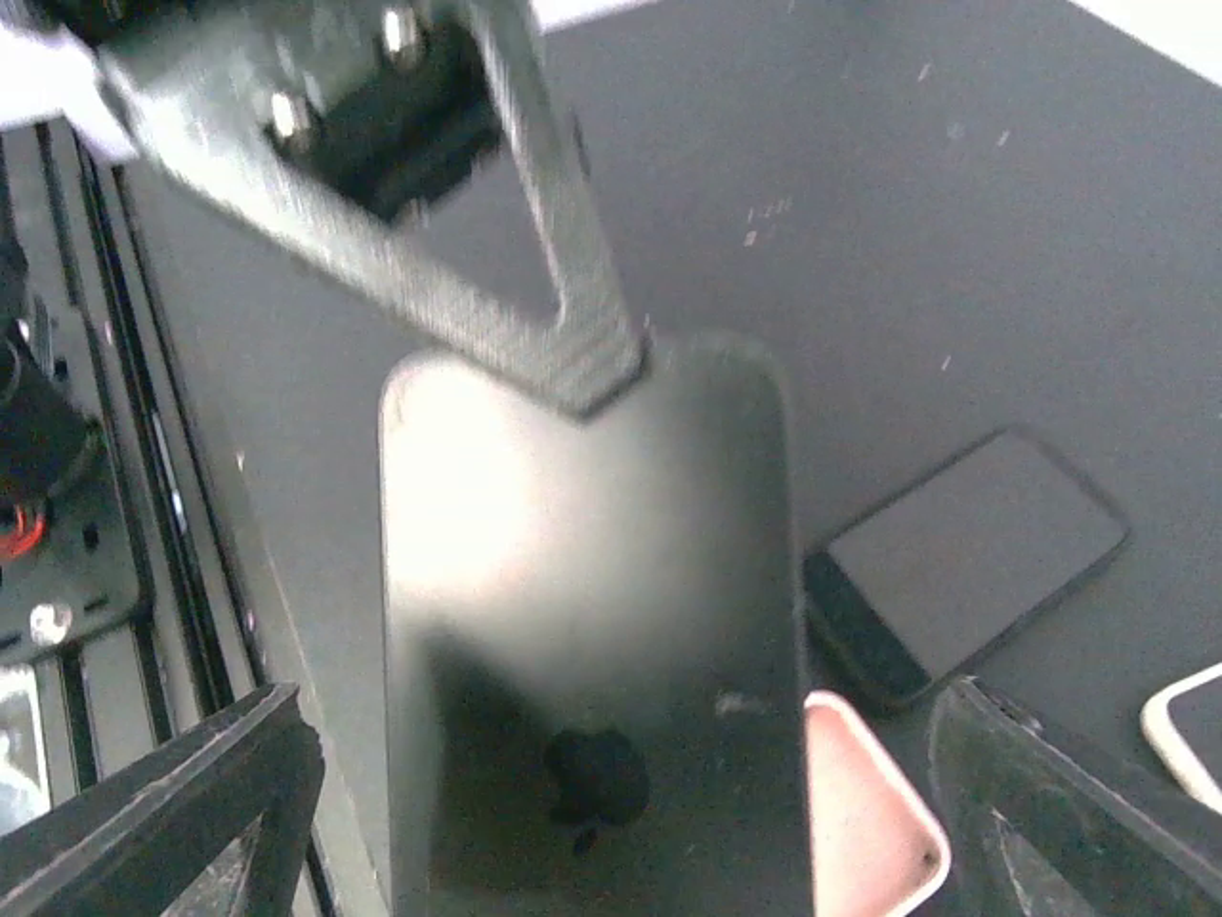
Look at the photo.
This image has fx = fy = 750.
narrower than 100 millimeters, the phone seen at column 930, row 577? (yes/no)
yes
